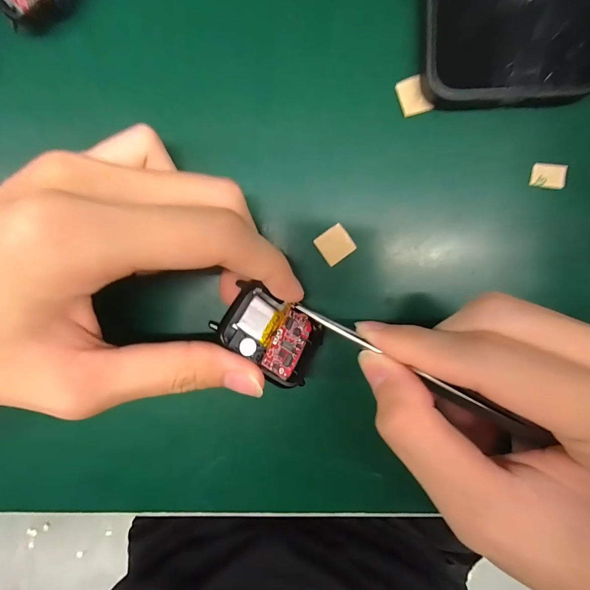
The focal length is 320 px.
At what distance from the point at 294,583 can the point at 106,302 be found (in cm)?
27.6

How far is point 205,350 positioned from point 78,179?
0.07 m

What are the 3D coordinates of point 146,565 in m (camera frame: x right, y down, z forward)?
(-0.144, 0.261, 0.308)

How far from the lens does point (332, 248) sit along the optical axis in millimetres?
154

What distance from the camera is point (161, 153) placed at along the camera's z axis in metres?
0.14

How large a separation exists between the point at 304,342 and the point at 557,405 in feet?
0.30

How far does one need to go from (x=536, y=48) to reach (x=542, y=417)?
0.941 feet

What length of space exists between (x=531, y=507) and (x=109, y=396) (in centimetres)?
14.0

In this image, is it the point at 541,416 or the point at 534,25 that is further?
the point at 534,25

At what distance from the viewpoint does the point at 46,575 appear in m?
0.96

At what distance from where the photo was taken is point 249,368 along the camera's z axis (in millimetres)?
126

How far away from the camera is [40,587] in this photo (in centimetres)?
95.9

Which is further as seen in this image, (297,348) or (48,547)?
(48,547)

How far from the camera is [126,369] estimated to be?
0.11 m

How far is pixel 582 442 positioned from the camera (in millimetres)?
87

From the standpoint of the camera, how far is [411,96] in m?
0.15

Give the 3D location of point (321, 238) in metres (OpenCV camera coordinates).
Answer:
(0.013, -0.027, 0.153)

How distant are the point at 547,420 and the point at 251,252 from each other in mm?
104

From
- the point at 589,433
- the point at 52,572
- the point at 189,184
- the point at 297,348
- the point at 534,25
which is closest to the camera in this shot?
the point at 589,433

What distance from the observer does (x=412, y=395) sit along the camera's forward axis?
0.369 feet

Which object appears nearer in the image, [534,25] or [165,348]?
[165,348]

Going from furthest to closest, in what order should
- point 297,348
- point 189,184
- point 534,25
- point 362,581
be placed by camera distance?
point 362,581 → point 534,25 → point 297,348 → point 189,184

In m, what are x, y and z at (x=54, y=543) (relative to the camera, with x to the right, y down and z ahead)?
(-0.729, 0.752, 0.964)
